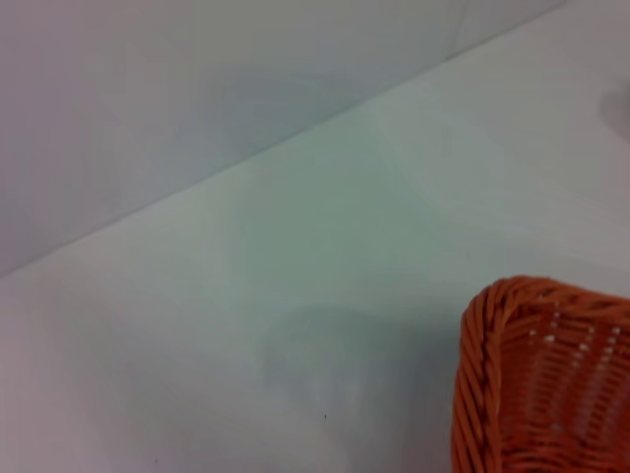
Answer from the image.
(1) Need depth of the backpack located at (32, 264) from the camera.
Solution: Backpack not visible.
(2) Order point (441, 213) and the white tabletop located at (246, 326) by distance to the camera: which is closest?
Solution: The white tabletop located at (246, 326).
